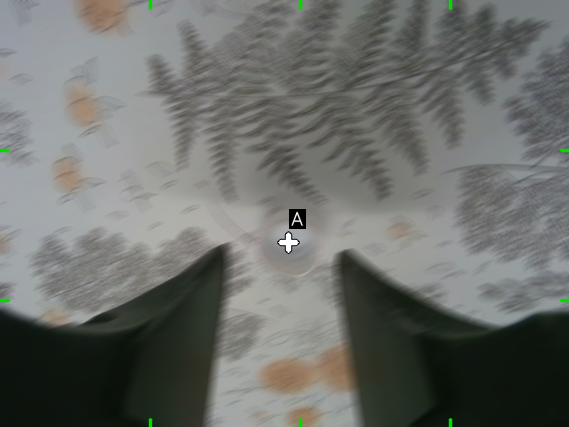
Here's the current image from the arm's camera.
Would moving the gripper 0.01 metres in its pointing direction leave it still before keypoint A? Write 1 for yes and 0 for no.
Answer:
1
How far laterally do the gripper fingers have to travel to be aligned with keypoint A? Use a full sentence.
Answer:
Relative to the jaws, the side-to-side position of keypoint A is 0.003 metres to the right.
